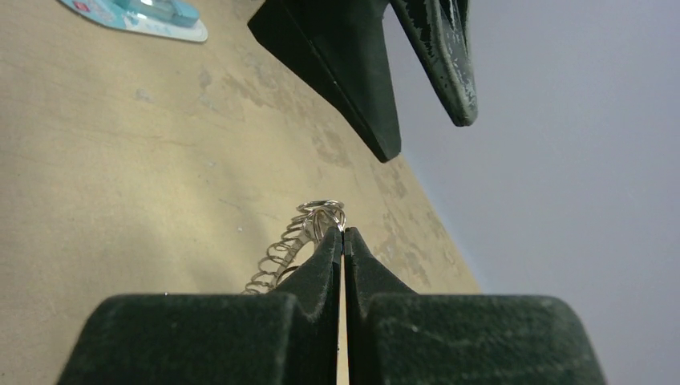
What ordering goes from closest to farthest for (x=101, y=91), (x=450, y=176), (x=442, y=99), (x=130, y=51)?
(x=442, y=99)
(x=101, y=91)
(x=130, y=51)
(x=450, y=176)

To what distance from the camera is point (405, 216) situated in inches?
22.81

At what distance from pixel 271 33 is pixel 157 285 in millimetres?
186

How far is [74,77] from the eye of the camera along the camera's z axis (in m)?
0.28

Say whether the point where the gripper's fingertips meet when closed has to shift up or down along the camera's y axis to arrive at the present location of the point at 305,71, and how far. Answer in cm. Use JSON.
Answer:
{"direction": "up", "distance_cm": 6.6}

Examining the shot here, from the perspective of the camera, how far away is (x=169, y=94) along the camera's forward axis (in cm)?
34.2

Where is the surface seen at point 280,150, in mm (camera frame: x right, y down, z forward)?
(-81, -59, 427)

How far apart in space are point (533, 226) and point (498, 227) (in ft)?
0.20

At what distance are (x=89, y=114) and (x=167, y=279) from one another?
0.476 feet

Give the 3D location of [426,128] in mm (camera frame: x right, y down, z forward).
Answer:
(172, -150, 753)

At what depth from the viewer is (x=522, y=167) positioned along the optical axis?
0.64 metres

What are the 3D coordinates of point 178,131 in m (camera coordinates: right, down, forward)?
(-0.157, -0.062, 0.323)

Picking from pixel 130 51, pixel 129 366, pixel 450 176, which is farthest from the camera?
pixel 450 176

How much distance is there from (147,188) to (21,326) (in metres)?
0.12

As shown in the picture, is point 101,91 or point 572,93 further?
point 572,93

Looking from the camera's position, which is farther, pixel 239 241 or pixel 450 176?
pixel 450 176

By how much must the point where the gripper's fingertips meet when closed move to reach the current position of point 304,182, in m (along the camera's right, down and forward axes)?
(-0.050, -0.034, 0.276)

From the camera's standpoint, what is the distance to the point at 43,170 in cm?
22.3

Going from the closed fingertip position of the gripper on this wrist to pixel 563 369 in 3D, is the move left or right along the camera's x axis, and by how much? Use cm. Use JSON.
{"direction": "right", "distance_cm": 2.0}

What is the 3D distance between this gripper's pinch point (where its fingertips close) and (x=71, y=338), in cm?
16.5

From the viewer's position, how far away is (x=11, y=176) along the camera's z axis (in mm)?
209

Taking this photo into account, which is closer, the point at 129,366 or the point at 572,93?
the point at 129,366

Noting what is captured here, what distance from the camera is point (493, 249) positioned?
0.67 meters

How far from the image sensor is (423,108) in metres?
0.76

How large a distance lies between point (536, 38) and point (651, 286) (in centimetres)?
45.7

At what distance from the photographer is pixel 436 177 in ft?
2.42

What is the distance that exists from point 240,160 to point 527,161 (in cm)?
52.1
